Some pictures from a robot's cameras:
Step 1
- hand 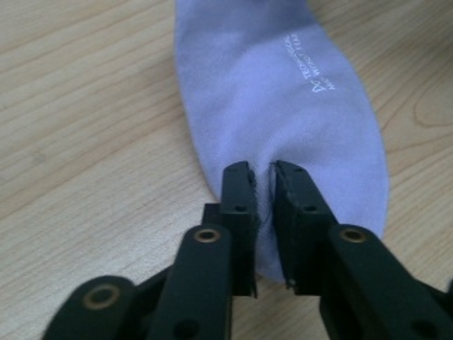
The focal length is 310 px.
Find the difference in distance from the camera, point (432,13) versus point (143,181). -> 3.7 centimeters, approximately.
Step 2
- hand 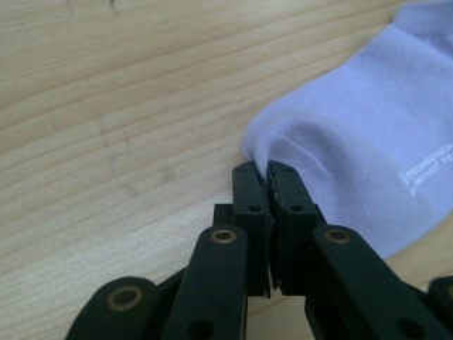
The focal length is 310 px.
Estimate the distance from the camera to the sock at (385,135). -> Close to 12.8 centimeters.
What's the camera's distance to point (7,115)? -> 13.5 centimeters or so.
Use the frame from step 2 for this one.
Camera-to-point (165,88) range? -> Estimated at 14.4 centimeters.
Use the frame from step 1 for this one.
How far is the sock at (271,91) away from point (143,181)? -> About 6.0 centimeters apart.
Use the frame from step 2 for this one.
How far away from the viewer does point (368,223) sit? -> Depth: 10.6 centimeters.
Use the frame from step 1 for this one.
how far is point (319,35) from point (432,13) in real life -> Around 7.3 centimeters, point to point.
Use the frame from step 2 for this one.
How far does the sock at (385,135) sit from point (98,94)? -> 12.8 centimeters or so.
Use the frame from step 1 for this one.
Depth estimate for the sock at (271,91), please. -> Its depth is about 11.4 centimeters.
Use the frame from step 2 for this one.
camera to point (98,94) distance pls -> Roughly 14.1 centimeters from the viewpoint.
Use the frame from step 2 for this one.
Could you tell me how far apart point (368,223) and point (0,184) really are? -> I get 14.3 centimeters.
